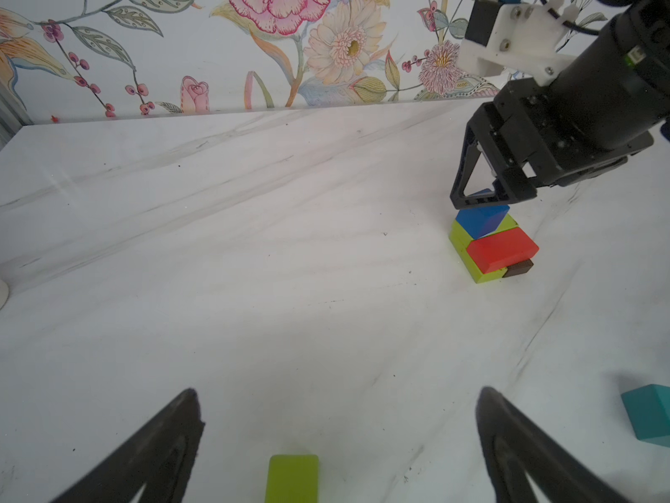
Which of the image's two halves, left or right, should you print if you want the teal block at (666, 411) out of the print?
left
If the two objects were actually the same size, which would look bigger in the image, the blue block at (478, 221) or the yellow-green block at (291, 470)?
the yellow-green block
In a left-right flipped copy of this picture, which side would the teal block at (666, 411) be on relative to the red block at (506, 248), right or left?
left
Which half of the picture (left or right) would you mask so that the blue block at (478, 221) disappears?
right
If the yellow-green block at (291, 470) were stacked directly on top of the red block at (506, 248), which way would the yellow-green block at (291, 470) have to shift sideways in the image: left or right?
right
